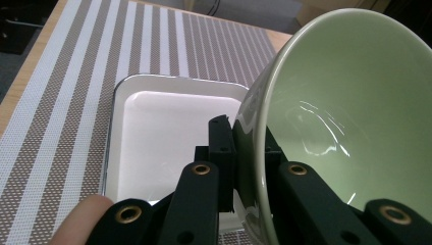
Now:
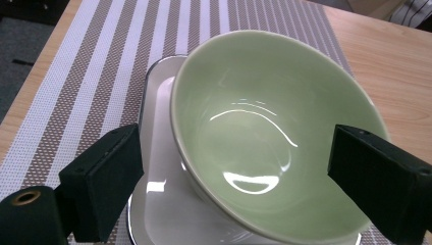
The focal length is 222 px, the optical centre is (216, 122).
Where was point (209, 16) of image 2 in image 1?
[168, 41]
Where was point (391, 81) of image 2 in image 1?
hidden
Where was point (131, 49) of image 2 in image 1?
[100, 71]
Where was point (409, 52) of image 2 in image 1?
hidden
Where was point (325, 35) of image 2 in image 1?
[268, 53]
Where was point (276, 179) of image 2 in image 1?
hidden
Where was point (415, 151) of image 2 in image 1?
hidden
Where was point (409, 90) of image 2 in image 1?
hidden
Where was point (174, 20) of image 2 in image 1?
[137, 46]
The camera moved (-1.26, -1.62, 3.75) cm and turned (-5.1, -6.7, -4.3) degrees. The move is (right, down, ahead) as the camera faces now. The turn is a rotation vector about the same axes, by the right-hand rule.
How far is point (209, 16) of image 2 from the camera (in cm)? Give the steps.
In image 1: (168, 41)
Lens distortion: small
Without the rotation = (168, 41) rotated by (5.1, 6.7, 4.3) degrees = (200, 17)
Disparity in x = 200 - 209 = -9 px, too small to triangulate
Estimated depth ≈ 24.6 cm
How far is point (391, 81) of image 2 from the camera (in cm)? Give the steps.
In image 1: hidden, so can't triangulate
Estimated depth ≈ 27.5 cm
